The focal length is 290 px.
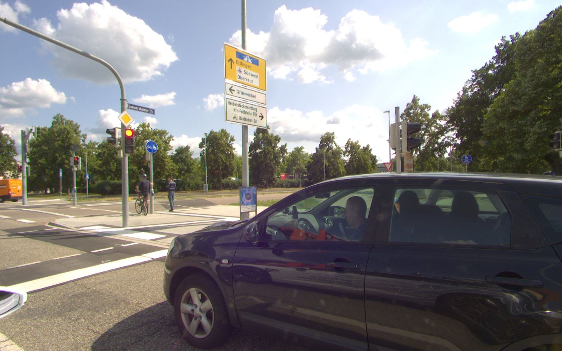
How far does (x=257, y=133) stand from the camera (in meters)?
53.6

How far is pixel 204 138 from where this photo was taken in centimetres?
4586

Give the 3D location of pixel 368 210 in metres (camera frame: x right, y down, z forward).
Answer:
(0.69, 0.22, 2.28)

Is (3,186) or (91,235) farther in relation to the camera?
(3,186)

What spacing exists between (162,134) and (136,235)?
123 feet

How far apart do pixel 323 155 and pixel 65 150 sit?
5034 centimetres

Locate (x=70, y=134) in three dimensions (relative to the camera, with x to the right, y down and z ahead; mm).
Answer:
(-36425, -7726, 49656)

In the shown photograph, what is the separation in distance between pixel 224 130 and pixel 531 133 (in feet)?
125

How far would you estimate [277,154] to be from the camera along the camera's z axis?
51938 millimetres

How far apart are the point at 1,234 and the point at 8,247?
2.42 m

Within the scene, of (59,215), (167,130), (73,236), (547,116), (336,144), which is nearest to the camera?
(73,236)

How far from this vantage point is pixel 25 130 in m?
24.5

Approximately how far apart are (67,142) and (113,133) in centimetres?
4782

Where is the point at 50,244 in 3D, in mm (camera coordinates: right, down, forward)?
(-5722, 1517, 7123)

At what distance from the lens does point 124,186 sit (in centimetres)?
4224

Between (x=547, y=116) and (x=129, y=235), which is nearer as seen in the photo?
(x=129, y=235)

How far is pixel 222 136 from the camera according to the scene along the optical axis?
149ft

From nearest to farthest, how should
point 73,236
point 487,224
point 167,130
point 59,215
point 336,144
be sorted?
point 487,224
point 73,236
point 59,215
point 167,130
point 336,144

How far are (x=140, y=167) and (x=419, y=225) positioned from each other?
44.2 m

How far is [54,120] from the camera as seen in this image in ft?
158

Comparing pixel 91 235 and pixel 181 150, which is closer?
pixel 91 235

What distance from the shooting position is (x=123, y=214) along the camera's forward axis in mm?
13530

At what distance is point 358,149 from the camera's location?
242 ft
